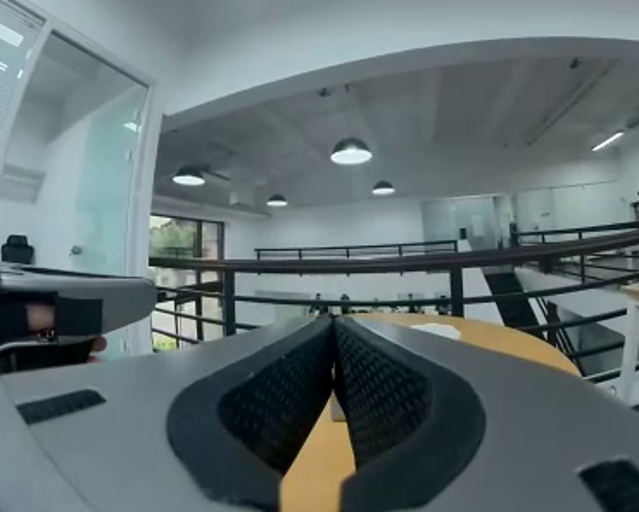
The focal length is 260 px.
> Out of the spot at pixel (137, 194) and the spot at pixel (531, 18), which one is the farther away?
spot at pixel (137, 194)
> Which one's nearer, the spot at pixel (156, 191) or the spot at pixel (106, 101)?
spot at pixel (106, 101)
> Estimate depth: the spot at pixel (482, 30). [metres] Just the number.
0.92
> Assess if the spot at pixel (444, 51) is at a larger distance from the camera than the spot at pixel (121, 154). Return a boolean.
false
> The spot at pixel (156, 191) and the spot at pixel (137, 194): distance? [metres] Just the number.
3.40
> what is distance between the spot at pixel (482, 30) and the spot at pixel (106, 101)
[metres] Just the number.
2.49
